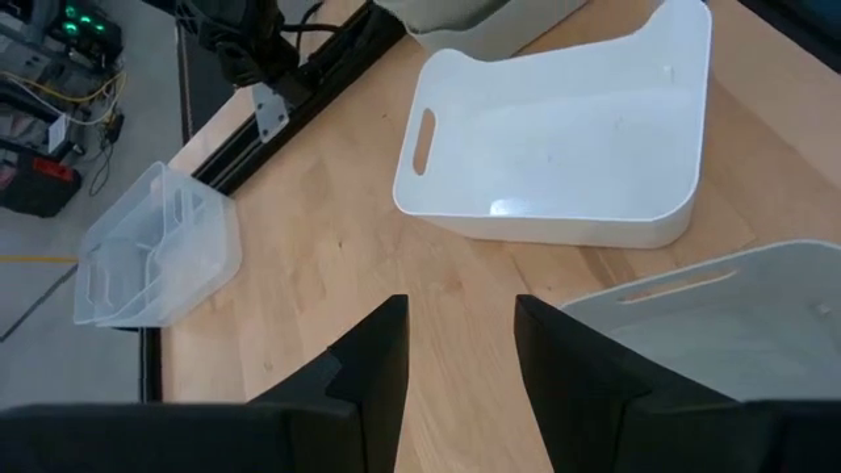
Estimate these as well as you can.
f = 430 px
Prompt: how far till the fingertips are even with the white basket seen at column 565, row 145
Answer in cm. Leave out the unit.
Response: 24

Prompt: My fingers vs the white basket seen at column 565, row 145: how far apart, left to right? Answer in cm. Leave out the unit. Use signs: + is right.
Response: 10

